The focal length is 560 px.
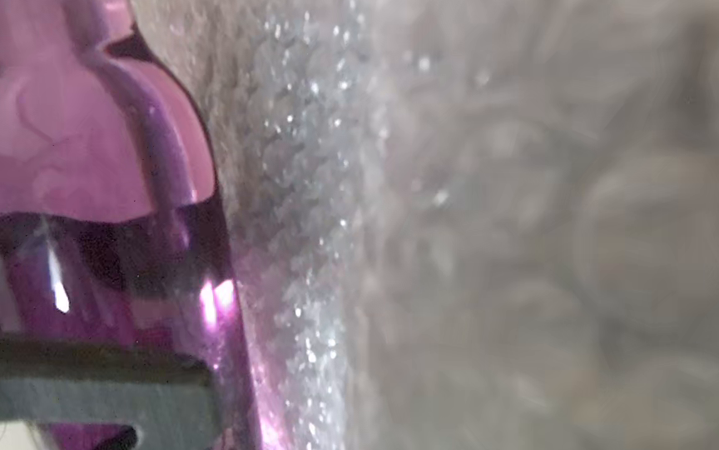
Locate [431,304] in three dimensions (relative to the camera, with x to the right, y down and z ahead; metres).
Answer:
(0.013, 0.014, 0.105)

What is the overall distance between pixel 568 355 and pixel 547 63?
0.041 metres

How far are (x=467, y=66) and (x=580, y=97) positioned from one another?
0.058 ft

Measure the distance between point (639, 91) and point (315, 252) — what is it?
0.080 metres

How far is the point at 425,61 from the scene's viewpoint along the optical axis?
0.287ft

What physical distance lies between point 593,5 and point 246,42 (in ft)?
0.259

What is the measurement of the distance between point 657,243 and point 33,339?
0.329 feet

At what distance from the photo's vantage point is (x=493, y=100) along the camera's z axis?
8.0 cm

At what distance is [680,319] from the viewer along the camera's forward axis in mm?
71

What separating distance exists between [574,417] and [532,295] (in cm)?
1.9

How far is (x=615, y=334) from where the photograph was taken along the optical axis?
0.078 m

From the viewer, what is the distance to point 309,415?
15.8cm

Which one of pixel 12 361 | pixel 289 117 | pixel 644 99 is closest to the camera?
pixel 644 99

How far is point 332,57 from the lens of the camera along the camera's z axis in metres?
0.103

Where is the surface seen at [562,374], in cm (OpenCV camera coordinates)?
(3.1, 2.1, 8.8)

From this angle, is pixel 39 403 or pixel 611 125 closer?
pixel 611 125

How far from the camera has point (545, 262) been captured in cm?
8.3

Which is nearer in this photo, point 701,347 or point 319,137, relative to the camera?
point 701,347

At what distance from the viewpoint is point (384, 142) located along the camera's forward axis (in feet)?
0.329

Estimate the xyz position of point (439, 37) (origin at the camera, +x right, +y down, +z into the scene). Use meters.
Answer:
(0.012, -0.027, 0.084)

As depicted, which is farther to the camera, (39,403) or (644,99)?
(39,403)

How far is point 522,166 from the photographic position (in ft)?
0.264

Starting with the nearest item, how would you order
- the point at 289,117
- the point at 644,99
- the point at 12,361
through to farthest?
the point at 644,99 → the point at 12,361 → the point at 289,117
